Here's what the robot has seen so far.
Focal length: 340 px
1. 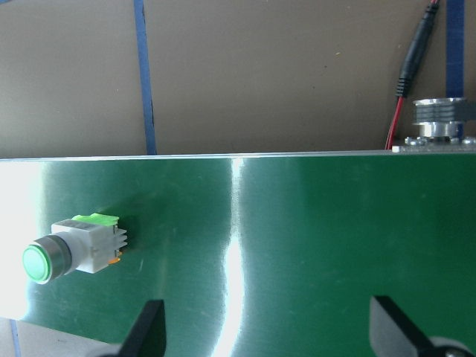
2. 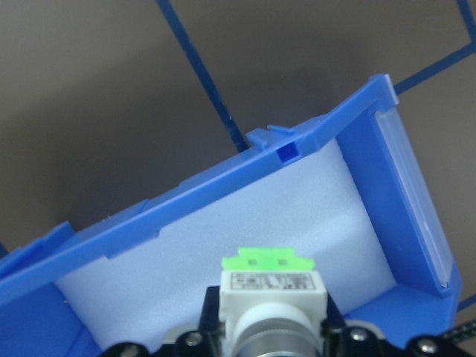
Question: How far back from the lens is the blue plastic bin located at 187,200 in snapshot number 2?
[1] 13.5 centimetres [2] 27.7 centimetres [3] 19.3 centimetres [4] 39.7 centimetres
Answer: [3] 19.3 centimetres

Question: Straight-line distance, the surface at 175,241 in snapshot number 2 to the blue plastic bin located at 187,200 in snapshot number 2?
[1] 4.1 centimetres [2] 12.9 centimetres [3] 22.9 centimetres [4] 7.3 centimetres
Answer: [2] 12.9 centimetres

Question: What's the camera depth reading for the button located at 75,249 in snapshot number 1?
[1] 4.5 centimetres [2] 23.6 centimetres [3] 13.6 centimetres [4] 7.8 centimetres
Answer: [2] 23.6 centimetres

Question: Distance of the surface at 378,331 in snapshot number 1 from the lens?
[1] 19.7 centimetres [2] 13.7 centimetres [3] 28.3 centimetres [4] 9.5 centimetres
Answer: [2] 13.7 centimetres

